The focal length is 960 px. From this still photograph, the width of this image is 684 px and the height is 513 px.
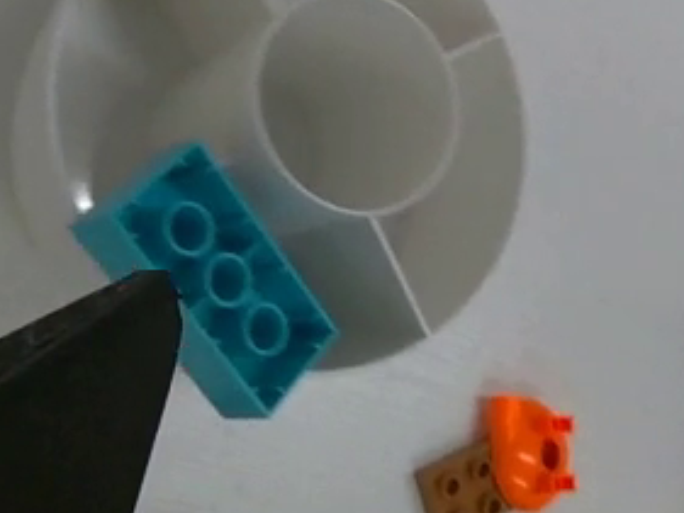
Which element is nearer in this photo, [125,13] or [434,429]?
[125,13]

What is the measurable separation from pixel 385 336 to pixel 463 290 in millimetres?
30

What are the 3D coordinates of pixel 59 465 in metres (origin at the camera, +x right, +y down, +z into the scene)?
(-0.032, 0.024, 0.120)

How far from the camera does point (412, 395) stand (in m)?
0.39

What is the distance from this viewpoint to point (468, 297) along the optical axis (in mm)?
297

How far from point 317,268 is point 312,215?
28 mm

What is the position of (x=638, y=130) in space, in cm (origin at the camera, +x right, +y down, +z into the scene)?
(14.9, -6.3, 46.0)

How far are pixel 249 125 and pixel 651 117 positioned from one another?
11.29 inches

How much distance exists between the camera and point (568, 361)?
16.96 inches

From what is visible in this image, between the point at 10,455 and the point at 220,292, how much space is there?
0.449 feet

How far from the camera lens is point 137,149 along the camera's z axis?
335 millimetres

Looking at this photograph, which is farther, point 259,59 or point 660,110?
point 660,110

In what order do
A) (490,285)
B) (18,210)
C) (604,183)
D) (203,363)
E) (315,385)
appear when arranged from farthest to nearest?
(604,183), (490,285), (315,385), (18,210), (203,363)

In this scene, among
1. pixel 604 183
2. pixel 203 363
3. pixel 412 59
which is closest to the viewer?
pixel 203 363

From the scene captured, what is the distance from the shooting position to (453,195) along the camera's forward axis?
0.32 metres

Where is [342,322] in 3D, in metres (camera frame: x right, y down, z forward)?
(0.001, 0.019, 0.290)

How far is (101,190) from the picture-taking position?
1.104ft

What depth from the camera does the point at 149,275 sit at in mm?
151

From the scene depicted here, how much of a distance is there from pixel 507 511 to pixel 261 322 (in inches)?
7.78

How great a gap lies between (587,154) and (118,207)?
0.28 metres

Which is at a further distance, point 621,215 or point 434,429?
point 621,215

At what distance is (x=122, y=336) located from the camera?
0.14 m

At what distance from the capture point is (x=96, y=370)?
129mm
